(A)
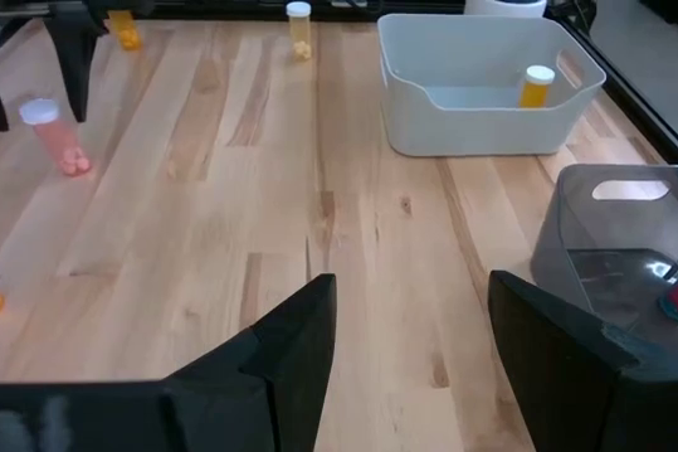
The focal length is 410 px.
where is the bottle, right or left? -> Left.
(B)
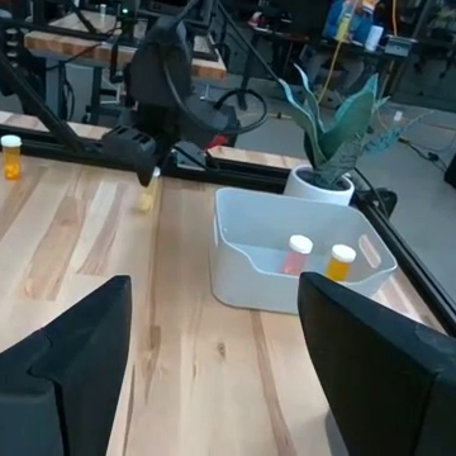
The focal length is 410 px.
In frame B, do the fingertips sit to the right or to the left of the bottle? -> Left.
